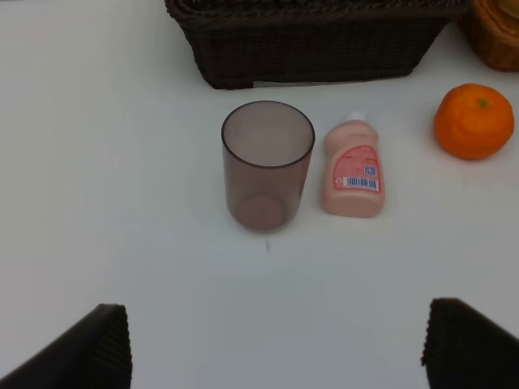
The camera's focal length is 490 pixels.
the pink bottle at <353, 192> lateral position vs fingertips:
right 0.07 m
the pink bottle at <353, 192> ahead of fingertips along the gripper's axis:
0.28 m
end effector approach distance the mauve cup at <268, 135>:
0.26 m
